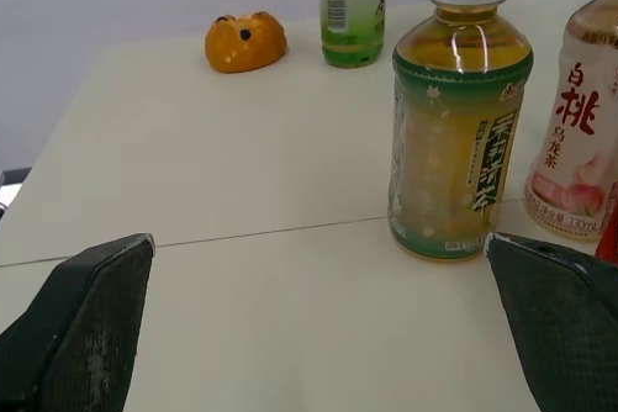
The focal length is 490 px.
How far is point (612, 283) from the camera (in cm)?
7.1
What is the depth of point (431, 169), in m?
0.23
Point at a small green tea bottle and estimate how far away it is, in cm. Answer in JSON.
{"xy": [458, 128], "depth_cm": 21.4}
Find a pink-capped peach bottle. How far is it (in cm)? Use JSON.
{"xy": [611, 91], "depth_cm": 22.1}
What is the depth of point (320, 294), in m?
0.27
